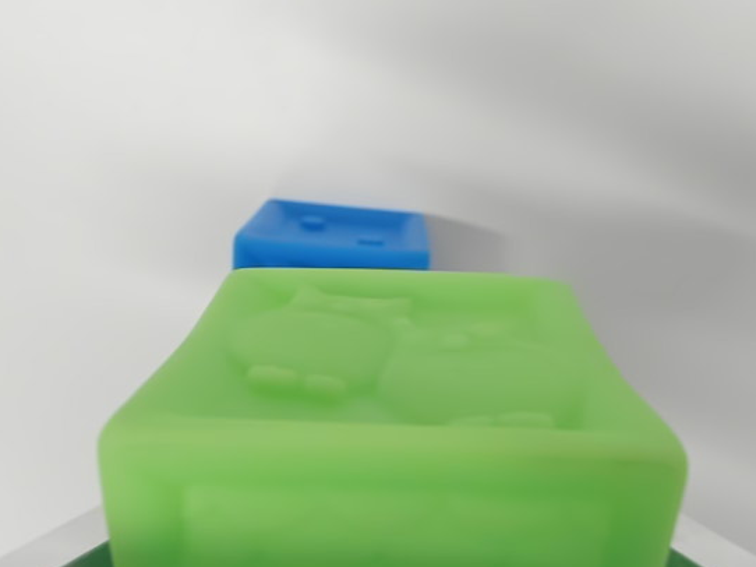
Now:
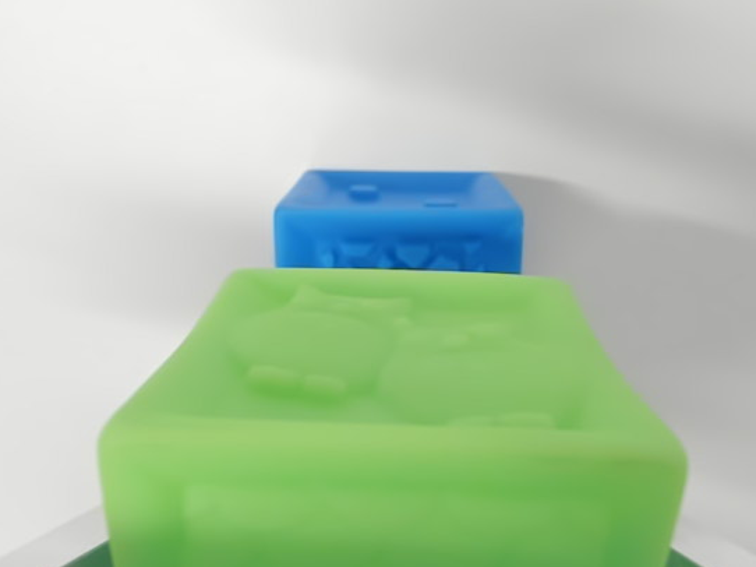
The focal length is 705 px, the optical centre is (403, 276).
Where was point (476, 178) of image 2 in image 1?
[405, 219]
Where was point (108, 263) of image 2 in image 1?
[94, 262]
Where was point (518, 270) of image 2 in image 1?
hidden
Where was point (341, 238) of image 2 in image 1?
[287, 262]
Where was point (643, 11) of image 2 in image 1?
[547, 97]
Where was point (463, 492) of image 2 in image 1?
moved
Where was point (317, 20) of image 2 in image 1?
[285, 80]
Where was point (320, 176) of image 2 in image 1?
[278, 206]
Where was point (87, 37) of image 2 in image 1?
[93, 76]
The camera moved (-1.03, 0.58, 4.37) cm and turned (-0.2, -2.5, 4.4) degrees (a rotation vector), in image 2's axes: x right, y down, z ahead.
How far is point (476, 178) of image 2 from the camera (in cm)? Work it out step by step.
In image 1: (405, 219)
Lens distortion: small
With the camera's turn undone = (405, 219) rotated by (0.2, 2.5, -4.4) degrees = (431, 215)
Shift in x = 431 - 476 = -45 px
Pixels from centre = 431 - 403 = 28 px
Depth = (focal length · move right - pixels from centre · move ahead) / shift = (705 · (-1.03) - 28 · 4.37) / (-45) = (-726.15 - 122.36) / (-45) = -848.51 / (-45) = 18.9 cm
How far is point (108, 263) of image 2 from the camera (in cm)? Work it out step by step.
In image 1: (94, 262)
Lens distortion: small
With the camera's turn undone = (94, 262) rotated by (0.2, 2.5, -4.4) degrees = (130, 282)
Shift in x = 130 - 108 = 22 px
Pixels from centre = 130 - 403 = -273 px
Depth = (focal length · move right - pixels from centre · move ahead) / shift = (705 · (-1.03) - (-273) · 4.37) / 22 = (-726.15 - (-1193.01)) / 22 = 466.86 / 22 = 21.2 cm
